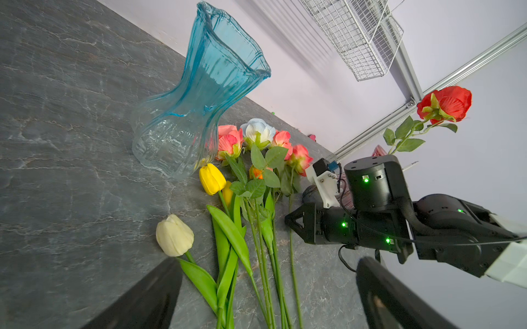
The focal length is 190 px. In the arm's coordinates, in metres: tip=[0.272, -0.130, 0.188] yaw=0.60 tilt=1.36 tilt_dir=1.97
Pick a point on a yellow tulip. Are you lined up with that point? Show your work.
Yellow tulip: at (211, 176)
Going straight down, the gripper lands at: (149, 317)
Error right in the image ≈ 0.007 m
Error up in the image ≈ 0.152 m
Image right, in the arm's axes = (cos(yaw), sin(yaw)) = (cos(0.60), sin(0.60)) = (0.825, 0.565)
Image up, in the arm's axes = (-sin(yaw), cos(yaw)) = (-0.565, 0.825)
Move = error right × image right + error up × image up = 0.007 × (0.825, 0.565) + 0.152 × (-0.565, 0.825) = (-0.080, 0.129) m
Target = tip + move = (0.272, -0.130) + (-0.080, 0.129) = (0.192, -0.001) m
Distance to move = √((-0.080)² + 0.129²) = 0.152 m
Lined up (within 0.02 m)? 0.152 ≥ 0.02, so no
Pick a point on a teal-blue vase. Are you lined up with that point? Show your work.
Teal-blue vase: at (174, 120)
Going straight down, the gripper lands at: (149, 317)
Error right in the image ≈ -0.071 m, after correcting for the viewing angle (in raw pixels, the point is right of the landing spot)
Error up in the image ≈ 0.151 m
Image right, in the arm's axes = (cos(yaw), sin(yaw)) = (cos(0.60), sin(0.60)) = (0.825, 0.565)
Image up, in the arm's axes = (-sin(yaw), cos(yaw)) = (-0.565, 0.825)
Move = error right × image right + error up × image up = -0.071 × (0.825, 0.565) + 0.151 × (-0.565, 0.825) = (-0.144, 0.084) m
Target = tip + move = (0.272, -0.130) + (-0.144, 0.084) = (0.128, -0.046) m
Distance to move = √((-0.144)² + 0.084²) = 0.167 m
Lined up (within 0.02 m)? 0.167 ≥ 0.02, so no
